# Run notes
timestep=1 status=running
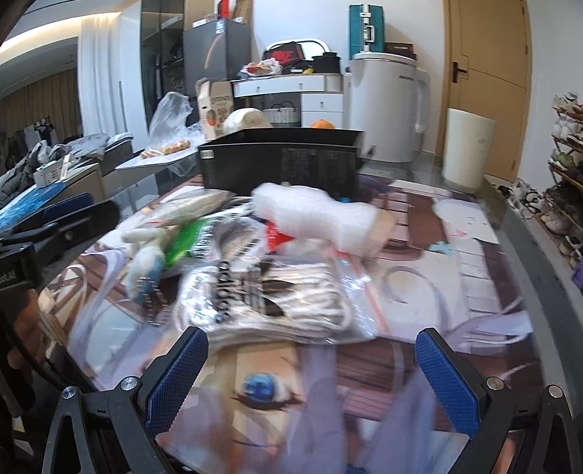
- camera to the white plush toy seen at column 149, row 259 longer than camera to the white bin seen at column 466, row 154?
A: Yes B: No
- B
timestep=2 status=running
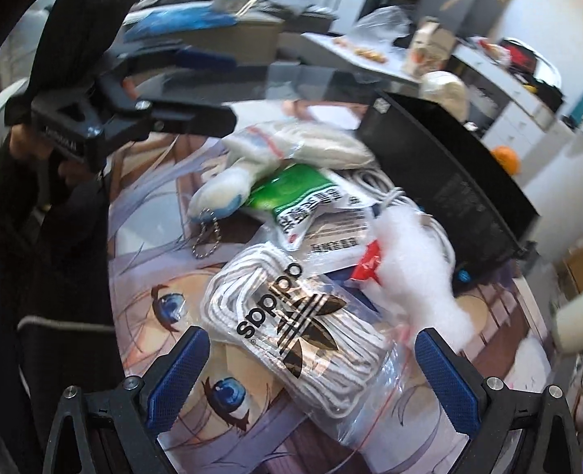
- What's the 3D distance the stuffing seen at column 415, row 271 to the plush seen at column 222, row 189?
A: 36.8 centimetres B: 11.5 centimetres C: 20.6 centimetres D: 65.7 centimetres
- B
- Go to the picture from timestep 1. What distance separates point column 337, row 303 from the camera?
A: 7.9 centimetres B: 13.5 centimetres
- B
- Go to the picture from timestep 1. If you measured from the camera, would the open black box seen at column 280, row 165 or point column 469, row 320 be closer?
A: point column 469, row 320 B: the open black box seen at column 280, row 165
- A
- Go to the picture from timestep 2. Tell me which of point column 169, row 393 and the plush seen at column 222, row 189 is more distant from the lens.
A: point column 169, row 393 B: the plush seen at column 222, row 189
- B
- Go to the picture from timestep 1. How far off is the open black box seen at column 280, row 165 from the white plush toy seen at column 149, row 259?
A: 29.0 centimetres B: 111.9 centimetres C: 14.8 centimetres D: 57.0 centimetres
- C
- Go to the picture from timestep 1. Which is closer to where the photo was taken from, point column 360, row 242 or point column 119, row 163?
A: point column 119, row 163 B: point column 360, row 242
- B
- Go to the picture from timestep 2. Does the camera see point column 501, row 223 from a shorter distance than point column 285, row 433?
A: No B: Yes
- A
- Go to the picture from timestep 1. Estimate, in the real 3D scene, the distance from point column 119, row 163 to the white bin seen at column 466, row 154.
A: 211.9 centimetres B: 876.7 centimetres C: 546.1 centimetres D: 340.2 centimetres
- A
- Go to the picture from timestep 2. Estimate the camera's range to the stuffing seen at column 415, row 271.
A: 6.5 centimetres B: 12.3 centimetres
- B
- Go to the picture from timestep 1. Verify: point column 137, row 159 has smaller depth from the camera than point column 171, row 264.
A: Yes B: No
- B
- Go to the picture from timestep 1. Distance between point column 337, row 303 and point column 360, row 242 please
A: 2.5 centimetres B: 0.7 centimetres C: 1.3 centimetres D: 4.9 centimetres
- D
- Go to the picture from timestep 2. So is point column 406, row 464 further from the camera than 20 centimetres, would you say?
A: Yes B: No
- B
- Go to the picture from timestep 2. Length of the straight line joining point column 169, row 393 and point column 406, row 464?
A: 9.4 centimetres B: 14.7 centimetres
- B
